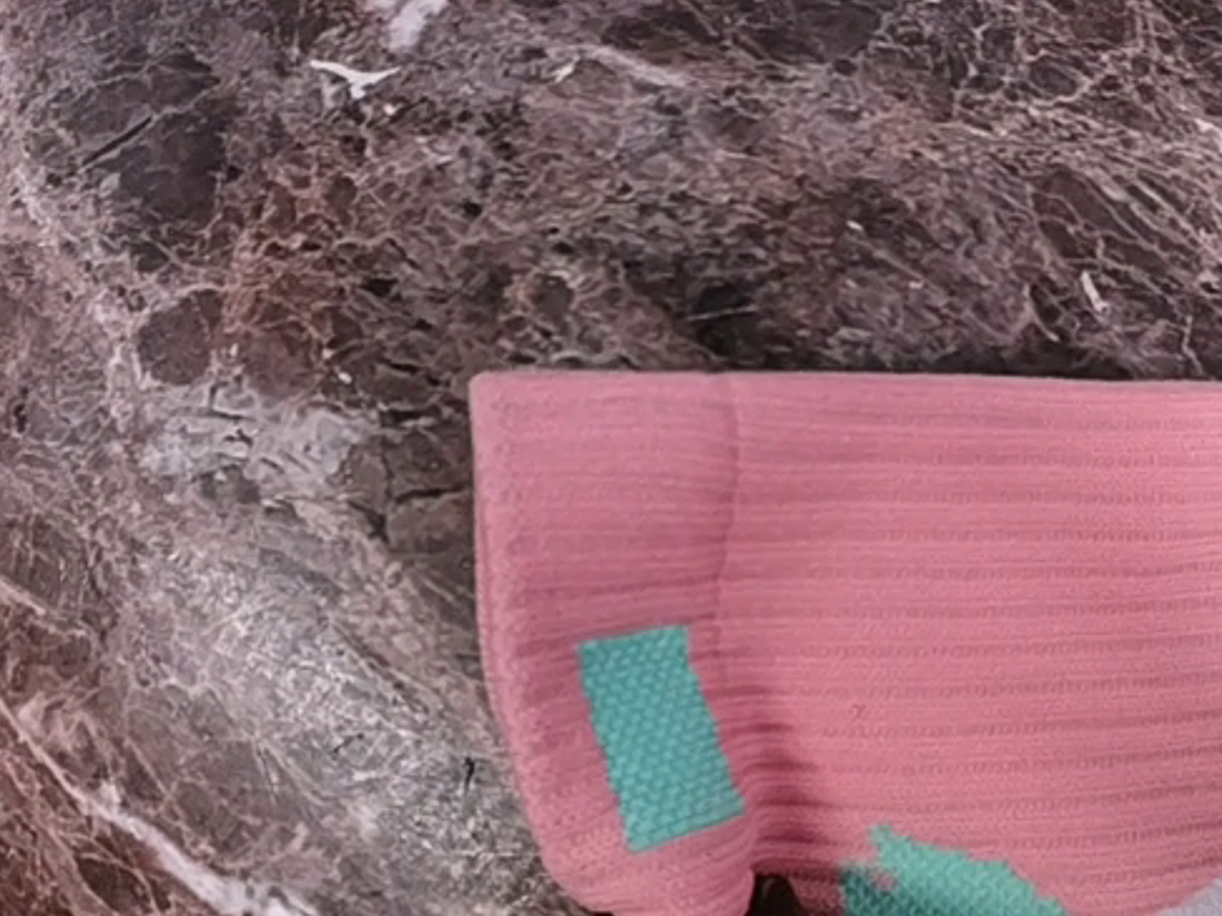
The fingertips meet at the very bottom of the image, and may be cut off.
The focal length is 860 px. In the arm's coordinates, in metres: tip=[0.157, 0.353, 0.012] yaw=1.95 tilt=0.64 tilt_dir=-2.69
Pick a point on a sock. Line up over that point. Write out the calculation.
Sock: at (1105, 698)
Spot straight below the gripper: (701, 912)
Gap right in the image: about 0.046 m
Gap up in the image: about 0.025 m
Image right, in the arm's axes = (cos(yaw), sin(yaw)) = (cos(1.95), sin(1.95)) = (-0.370, 0.929)
Image up, in the arm's axes = (-sin(yaw), cos(yaw)) = (-0.929, -0.370)
Move = gap right * image right + gap up * image up = 0.046 * (-0.370, 0.929) + 0.025 * (-0.929, -0.370) = (-0.040, 0.033) m
Target = tip + move = (0.157, 0.353) + (-0.040, 0.033) = (0.117, 0.386) m
Length of the move = sqrt((-0.040)^2 + 0.033^2) = 0.052 m
Lined up before the move (within 0.02 m)? 0.052 >= 0.02, so no
